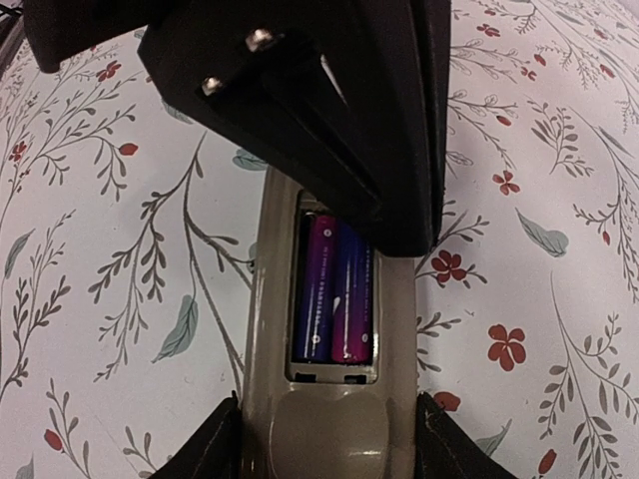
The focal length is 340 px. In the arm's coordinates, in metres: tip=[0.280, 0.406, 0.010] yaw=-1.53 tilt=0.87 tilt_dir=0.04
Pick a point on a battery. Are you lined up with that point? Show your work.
Battery: pixel (353, 274)
Where the gripper would land if it went straight down: (325, 411)
Offset right in the picture: about 0.009 m
Offset up in the picture: about 0.038 m
Picture right, in the arm's axes = (cos(yaw), sin(yaw)) = (cos(-1.53), sin(-1.53)) = (0.041, -0.999)
Picture up, in the arm's axes = (-sin(yaw), cos(yaw)) = (0.999, 0.041)
Move = offset right * picture right + offset up * picture up = 0.009 * (0.041, -0.999) + 0.038 * (0.999, 0.041) = (0.038, -0.007) m
Goal = tip + move = (0.280, 0.406) + (0.038, -0.007) = (0.318, 0.399) m
Distance to move = sqrt(0.038^2 + (-0.007)^2) = 0.039 m
Lined up (within 0.02 m)? 0.039 >= 0.02, so no
